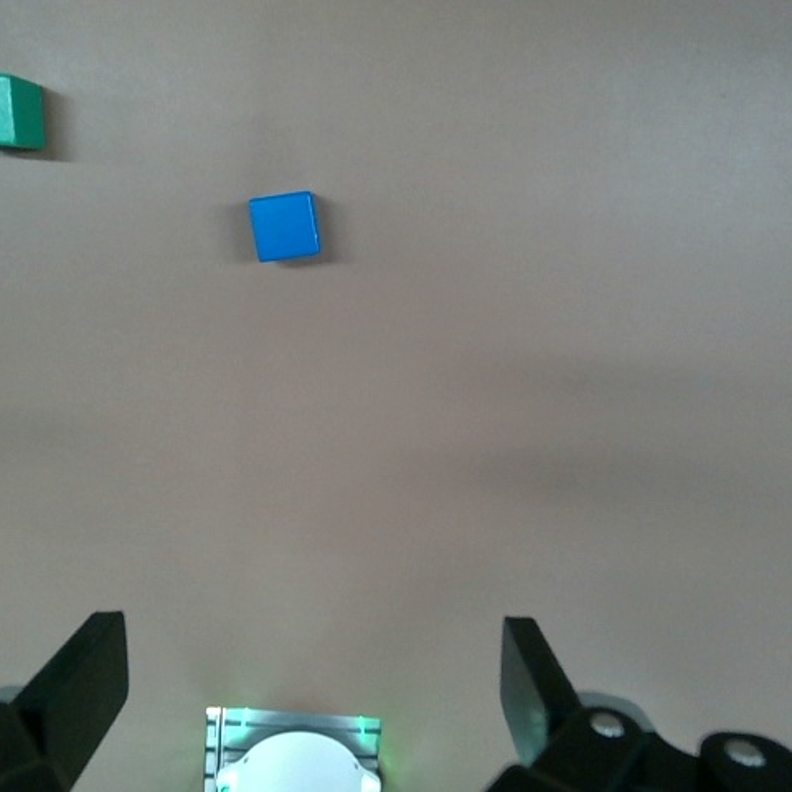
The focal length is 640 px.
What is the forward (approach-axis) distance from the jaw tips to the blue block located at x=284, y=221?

About 36.4cm.

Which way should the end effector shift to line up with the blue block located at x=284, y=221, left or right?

Left.

